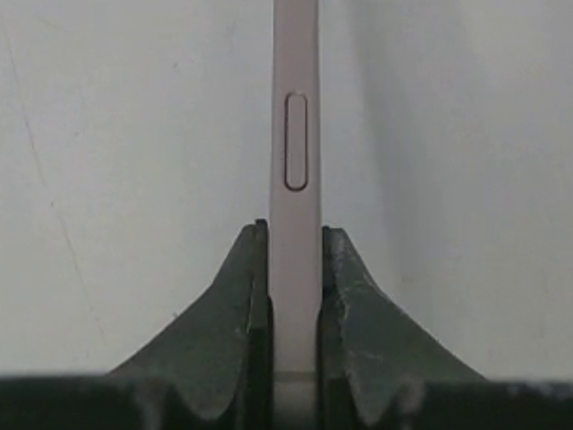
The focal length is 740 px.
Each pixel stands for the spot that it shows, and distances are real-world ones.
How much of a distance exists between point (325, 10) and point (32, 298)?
0.579ft

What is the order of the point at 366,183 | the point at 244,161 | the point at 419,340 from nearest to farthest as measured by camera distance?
the point at 419,340 < the point at 366,183 < the point at 244,161

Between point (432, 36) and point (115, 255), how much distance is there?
0.156 m

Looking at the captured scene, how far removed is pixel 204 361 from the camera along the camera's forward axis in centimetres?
8.6

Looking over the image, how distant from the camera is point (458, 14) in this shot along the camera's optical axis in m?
0.255

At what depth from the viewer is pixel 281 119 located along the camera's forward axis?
12.2 centimetres

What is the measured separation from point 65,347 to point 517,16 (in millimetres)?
225

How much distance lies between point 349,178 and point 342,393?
0.647 feet

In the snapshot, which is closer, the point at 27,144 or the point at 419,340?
the point at 419,340

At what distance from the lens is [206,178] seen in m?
0.294

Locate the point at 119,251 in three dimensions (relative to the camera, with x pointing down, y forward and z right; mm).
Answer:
(15, 309, -69)

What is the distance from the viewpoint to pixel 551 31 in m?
0.241

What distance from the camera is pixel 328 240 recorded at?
0.137 meters

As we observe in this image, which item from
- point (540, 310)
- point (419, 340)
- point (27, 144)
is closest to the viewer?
point (419, 340)

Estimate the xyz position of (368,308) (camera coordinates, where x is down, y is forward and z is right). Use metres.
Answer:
(0.013, 0.102, 0.011)

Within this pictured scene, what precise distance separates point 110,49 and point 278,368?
24.2cm

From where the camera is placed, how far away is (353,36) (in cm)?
27.1

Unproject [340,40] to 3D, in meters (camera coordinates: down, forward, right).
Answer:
(-0.066, 0.273, 0.020)

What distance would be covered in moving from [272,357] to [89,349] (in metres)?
0.223

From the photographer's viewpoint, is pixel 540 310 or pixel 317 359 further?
pixel 540 310

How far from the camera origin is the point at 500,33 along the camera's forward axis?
24.8 cm

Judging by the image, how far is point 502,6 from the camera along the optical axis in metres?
0.248

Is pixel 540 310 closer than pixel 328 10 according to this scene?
Yes
